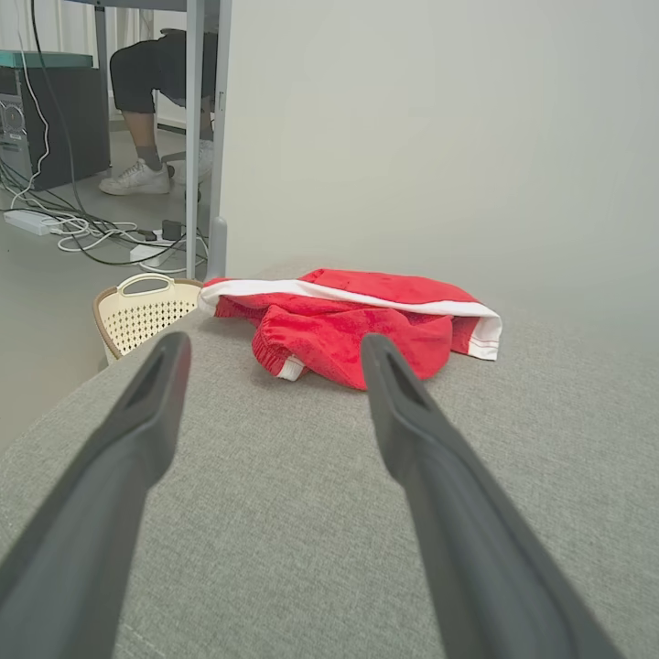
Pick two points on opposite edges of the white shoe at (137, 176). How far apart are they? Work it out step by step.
Physical size ≈ 27.1 cm
Edges: (105, 178), (167, 176)
Size in the image = √((167 − 105)² + (178 − 176)²) = 62 px
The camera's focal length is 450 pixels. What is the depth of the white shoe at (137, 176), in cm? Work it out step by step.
Distance = focal length × physical size / size in the image = 450 × 27.1 / 62 = 196.7 cm
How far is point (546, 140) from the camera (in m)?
0.684
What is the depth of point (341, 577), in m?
0.219
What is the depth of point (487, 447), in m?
0.292
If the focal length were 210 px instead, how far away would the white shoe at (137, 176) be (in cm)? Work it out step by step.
Distance = focal length × physical size / size in the image = 210 × 27.1 / 62 = 91.8 cm
